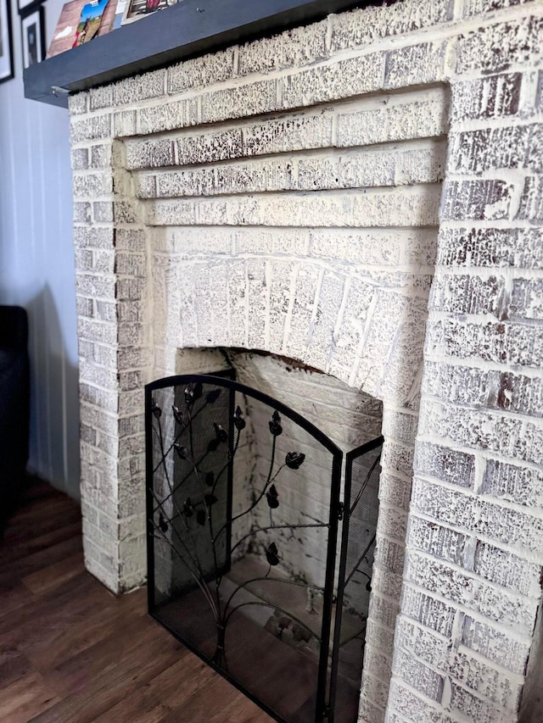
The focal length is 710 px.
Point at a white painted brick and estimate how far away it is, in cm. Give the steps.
Position in the image: (471, 591)
Edge pixels: (406, 562), (532, 620)
Size in pixels = √((532 − 406)² + (620 − 562)²) = 139 px
Physical size ≈ 21.5 cm
Depth = focal length × physical size ÷ size in pixels = 710 × 21.5 ÷ 139 = 109.8 cm
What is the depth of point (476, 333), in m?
1.055
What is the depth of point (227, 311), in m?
1.450
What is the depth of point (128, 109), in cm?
146.7
